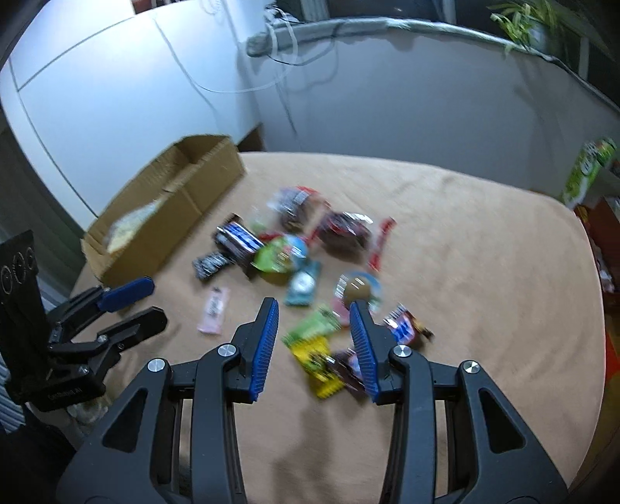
Say the depth of pixel (393, 296). (Unit: centimetres) Reply in plain English.
Pixel (393, 296) sits 19.3 cm from the camera.

Say the depth of pixel (419, 69). (Unit: centimetres) Reply in plain English.
Pixel (419, 69) sits 43.7 cm from the camera.

Say the depth of pixel (187, 215). (Unit: centimetres) Reply in plain English.
Pixel (187, 215) sits 27.0 cm from the camera.

Say the depth of pixel (196, 266). (Unit: centimetres) Reply in plain English.
Pixel (196, 266) sits 23.8 cm from the camera.

Say the depth of pixel (369, 358). (Unit: centimetres) Reply in plain English.
Pixel (369, 358) sits 7.8 cm from the camera.

Say the depth of pixel (349, 422). (Unit: centimetres) Reply in plain English.
Pixel (349, 422) sits 13.8 cm from the camera.

